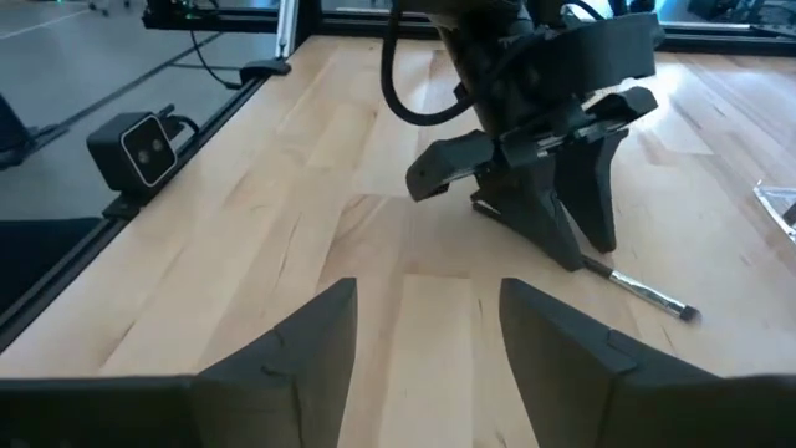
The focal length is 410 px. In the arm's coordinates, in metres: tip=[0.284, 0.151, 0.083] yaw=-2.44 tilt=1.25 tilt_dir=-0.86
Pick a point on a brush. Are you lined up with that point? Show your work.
Brush: at (641, 289)
Where the gripper would land if lowered vertically: below the picture
Error right in the picture ~ 0.139 m
Error up in the picture ~ 0.093 m
Picture right, in the arm's axes = (cos(yaw), sin(yaw)) = (cos(-2.44), sin(-2.44)) = (-0.764, -0.645)
Picture up, in the arm's axes = (-sin(yaw), cos(yaw)) = (0.645, -0.764)
Move = error right * picture right + error up * picture up = 0.139 * (-0.764, -0.645) + 0.093 * (0.645, -0.764) = (-0.046, -0.161) m
Goal = tip + move = (0.284, 0.151) + (-0.046, -0.161) = (0.238, -0.010) m
Length of the move = sqrt((-0.046)**2 + (-0.161)**2) = 0.167 m
Lined up (within 0.02 m)? 0.167 >= 0.02, so no
